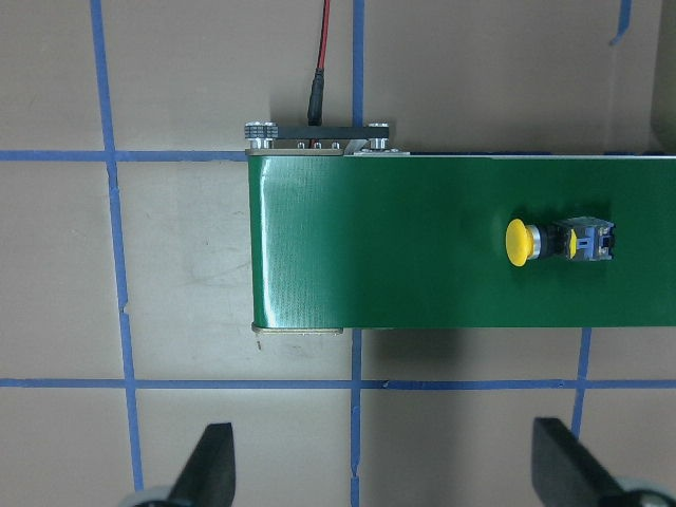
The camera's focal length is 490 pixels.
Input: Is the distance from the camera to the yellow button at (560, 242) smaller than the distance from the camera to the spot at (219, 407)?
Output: yes
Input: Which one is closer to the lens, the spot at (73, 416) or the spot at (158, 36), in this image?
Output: the spot at (158, 36)
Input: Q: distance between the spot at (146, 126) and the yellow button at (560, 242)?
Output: 15.2 inches
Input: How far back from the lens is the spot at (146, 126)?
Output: 18.4 inches
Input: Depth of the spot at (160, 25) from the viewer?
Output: 17.7 inches
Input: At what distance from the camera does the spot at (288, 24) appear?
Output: 17.7 inches
